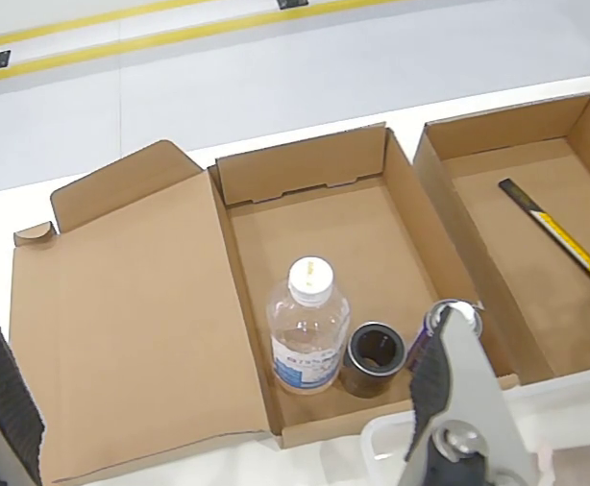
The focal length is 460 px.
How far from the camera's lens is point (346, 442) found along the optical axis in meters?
0.431

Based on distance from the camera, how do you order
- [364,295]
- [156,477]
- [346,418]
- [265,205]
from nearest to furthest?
[346,418] → [156,477] → [364,295] → [265,205]

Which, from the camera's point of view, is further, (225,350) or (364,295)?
(364,295)

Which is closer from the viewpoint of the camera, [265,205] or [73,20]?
[265,205]

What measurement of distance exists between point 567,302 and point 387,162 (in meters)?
0.247

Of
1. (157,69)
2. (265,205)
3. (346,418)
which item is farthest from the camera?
(157,69)

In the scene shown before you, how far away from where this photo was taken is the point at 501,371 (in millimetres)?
426

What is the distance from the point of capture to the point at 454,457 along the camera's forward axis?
0.289 feet

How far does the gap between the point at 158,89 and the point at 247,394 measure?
1.880m

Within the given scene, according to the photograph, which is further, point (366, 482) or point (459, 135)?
point (459, 135)

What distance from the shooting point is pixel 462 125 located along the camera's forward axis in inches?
23.08

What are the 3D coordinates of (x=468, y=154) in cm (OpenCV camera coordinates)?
(21.7, -11.1, 62.7)

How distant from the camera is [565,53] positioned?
2140 mm

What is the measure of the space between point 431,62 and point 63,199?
1.917m

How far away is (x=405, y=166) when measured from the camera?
21.43 inches

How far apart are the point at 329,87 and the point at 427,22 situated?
0.633m

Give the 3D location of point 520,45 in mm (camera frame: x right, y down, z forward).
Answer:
(955, -837, 2165)

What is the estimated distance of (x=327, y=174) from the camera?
1.918 ft

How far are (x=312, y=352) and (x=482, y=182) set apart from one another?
1.185 ft

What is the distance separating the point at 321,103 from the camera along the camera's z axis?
1.947 metres

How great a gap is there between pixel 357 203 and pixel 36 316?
0.405m

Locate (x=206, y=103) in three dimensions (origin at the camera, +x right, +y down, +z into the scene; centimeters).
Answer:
(-37.1, -58.1, 194.9)

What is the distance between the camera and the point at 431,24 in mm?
2251
